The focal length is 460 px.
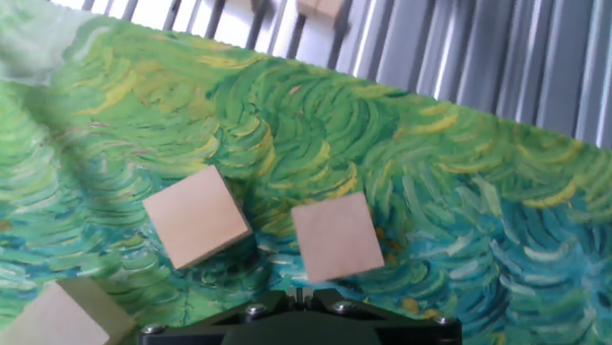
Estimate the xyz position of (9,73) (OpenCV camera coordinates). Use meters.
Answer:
(-0.270, -0.090, 0.420)

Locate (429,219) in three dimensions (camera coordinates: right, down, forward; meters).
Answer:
(0.111, 0.042, 0.411)

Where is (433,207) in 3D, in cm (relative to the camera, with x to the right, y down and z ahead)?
(11.5, 3.2, 41.3)

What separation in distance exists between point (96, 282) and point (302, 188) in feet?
0.631

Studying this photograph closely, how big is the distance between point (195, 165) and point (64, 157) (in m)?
0.113

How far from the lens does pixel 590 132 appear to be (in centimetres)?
43.4

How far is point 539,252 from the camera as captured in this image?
1.345 feet

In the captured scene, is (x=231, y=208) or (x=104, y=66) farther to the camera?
(x=104, y=66)

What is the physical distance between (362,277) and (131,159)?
0.230 m

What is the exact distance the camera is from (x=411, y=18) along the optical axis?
44.8cm

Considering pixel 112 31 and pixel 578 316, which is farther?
pixel 112 31

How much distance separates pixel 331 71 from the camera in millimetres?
433

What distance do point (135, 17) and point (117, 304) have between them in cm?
26.2

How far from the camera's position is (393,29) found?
0.445 metres

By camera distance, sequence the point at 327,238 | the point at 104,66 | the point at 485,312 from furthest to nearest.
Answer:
the point at 104,66, the point at 485,312, the point at 327,238

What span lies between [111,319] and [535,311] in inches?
13.90

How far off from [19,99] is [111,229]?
0.487 ft

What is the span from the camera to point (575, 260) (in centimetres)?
41.0

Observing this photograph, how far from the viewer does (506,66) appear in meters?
0.442

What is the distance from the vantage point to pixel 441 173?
1.375 ft

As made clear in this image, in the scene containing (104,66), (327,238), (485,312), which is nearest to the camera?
(327,238)

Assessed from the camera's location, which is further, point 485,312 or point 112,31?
point 112,31

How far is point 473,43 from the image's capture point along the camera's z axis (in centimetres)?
44.5
